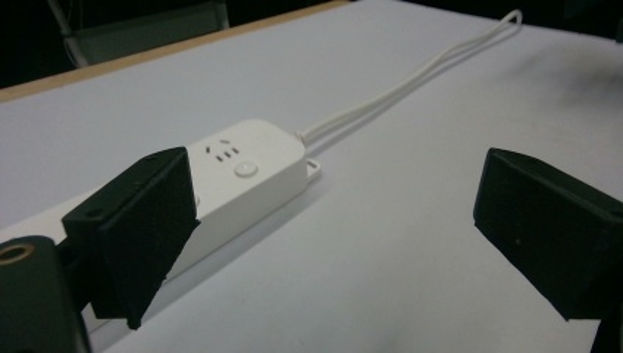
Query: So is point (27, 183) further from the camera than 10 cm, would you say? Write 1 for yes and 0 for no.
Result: 1
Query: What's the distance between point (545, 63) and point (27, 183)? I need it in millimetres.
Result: It comes to 627 mm.
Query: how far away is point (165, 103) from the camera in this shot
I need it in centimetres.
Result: Roughly 36.1 cm.
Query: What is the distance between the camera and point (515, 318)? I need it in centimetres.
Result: Depth: 17.0 cm.
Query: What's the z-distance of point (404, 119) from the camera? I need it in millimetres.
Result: Depth: 333 mm.
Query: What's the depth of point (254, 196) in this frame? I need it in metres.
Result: Somewhere near 0.206 m.
